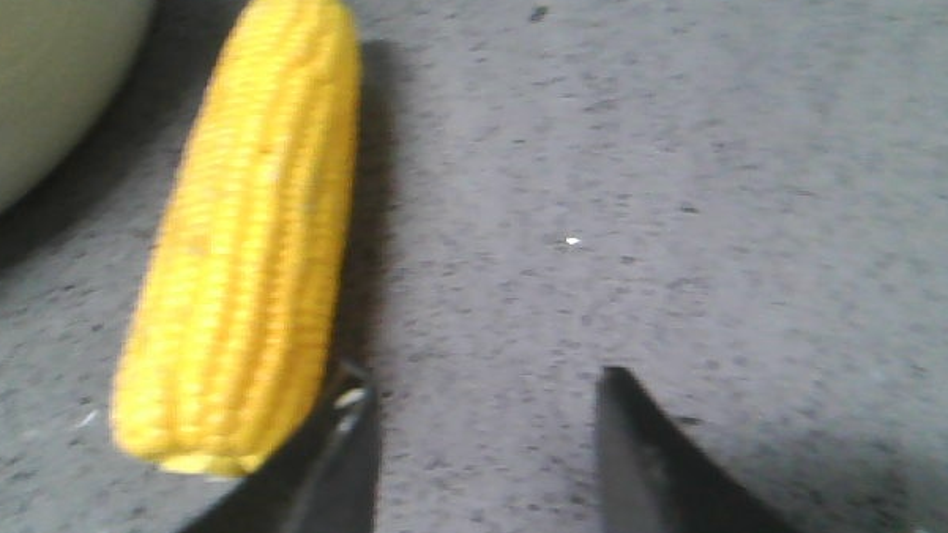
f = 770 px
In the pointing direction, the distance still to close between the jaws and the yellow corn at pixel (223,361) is 2.6 inches.
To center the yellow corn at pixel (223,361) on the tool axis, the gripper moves 2.5 inches left and 1.2 inches down.
